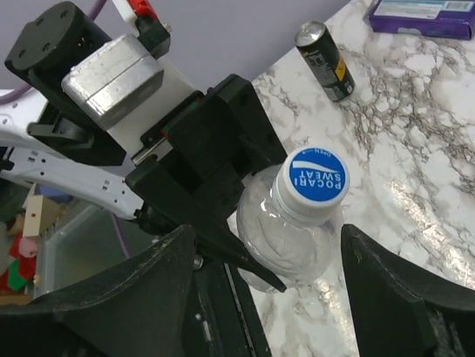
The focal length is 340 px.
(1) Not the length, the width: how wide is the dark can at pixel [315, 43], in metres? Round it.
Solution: It measures about 0.05 metres.
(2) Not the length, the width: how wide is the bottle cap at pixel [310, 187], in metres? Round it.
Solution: It measures about 0.03 metres.
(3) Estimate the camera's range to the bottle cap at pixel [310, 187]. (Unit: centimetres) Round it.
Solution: It's about 15 centimetres away.
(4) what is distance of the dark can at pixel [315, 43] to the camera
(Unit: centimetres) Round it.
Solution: About 53 centimetres.
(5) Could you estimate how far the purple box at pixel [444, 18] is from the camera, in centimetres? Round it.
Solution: Close to 56 centimetres.
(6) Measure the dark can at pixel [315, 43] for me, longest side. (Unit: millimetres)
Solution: 148 millimetres.
